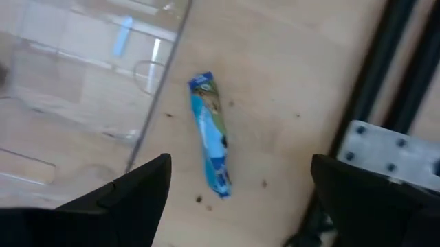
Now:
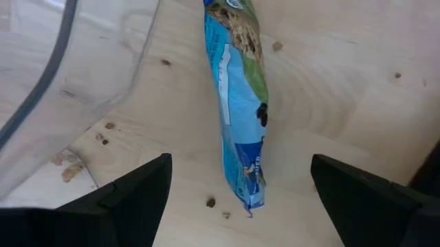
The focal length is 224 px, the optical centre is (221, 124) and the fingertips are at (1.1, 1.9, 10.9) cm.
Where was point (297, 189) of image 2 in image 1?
[252, 186]
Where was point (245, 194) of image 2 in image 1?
[218, 187]
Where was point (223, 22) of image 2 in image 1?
[200, 97]
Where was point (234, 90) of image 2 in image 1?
[207, 129]
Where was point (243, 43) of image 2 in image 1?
[211, 106]
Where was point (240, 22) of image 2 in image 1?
[208, 97]
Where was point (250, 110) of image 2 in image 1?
[217, 139]
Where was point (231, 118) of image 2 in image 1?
[207, 144]
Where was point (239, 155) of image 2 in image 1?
[213, 165]
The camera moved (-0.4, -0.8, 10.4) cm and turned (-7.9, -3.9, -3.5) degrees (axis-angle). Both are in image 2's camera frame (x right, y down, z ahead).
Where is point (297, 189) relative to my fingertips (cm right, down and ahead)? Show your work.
Match in image 1: (252, 186)
Lens distortion: small
With the camera's turn undone = (252, 186) rotated by (7.9, 3.9, 3.5) degrees = (264, 156)
Shift in x = 264 − 297 = -33 px
Pixels from centre = 264 − 221 = 43 px
Depth = (focal length × move right − pixels from centre × move ahead) / shift = (224 × (-0.4) − 43 × 10.4) / (-33) = (-89.6 − 447.2) / (-33) = -536.8 / (-33) = 16.3 cm
Right of the camera = (x − centre x) × depth / focal length = (297 − 221) × 16.3 / 224 = 5.5 cm
Down from the camera = (y − centre y) × depth / focal length = (189 − 124) × 16.3 / 224 = 4.7 cm
From the fingertips = (right, down, depth) − fingertips = (5.5, 4.7, 16.3) − (1.1, 1.9, 10.9) = (4.4, 2.8, 5.4) cm
Between the fingers? no
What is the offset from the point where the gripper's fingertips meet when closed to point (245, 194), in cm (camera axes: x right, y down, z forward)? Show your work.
Match in image 1: (218, 187)
Lens distortion: small
With the camera's turn undone = (218, 187) rotated by (7.9, 3.9, 3.5) degrees = (230, 155)
Shift in y = 155 − 194 = -39 px
Pixels from centre = 155 − 124 = 31 px
Depth = (focal length × move down − pixels from centre × move ahead) / shift = (224 × (-0.8) − 31 × 10.4) / (-39) = (-179.2 − 322.4) / (-39) = -501.6 / (-39) = 12.9 cm
Right of the camera = (x − centre x) × depth / focal length = (245 − 221) × 12.9 / 224 = 1.4 cm
Down from the camera = (y − centre y) × depth / focal length = (194 − 124) × 12.9 / 224 = 4.0 cm
From the fingertips = (right, down, depth) − fingertips = (1.4, 4.0, 12.9) − (1.1, 1.9, 10.9) = (0.3, 2.1, 2.0) cm
Between the fingers? no
